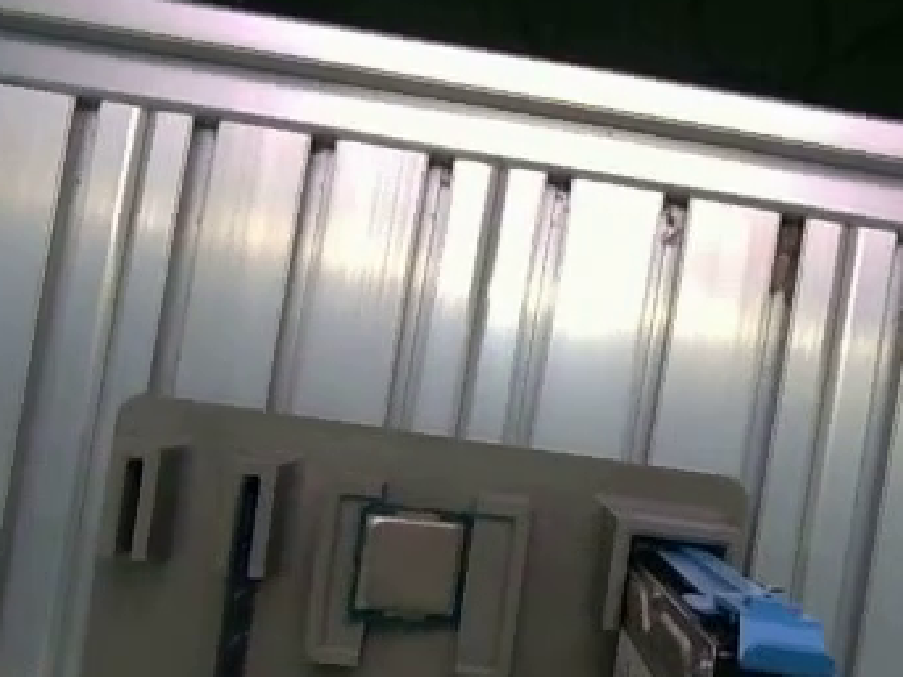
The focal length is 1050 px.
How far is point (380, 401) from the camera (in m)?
0.349
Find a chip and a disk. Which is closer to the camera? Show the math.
Chip: at (404, 562), depth: about 32.9 cm
Disk: at (667, 659), depth: about 22.8 cm
Comparison: 22.8 < 32.9
Closer: disk
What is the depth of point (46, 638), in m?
0.345
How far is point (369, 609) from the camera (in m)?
0.329
